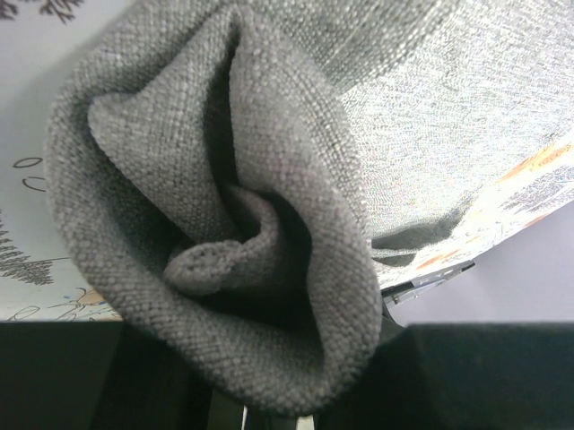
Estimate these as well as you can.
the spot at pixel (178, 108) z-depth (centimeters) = 6.2
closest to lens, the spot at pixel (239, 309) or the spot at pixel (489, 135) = spot at pixel (239, 309)
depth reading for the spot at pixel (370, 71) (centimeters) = 8.3
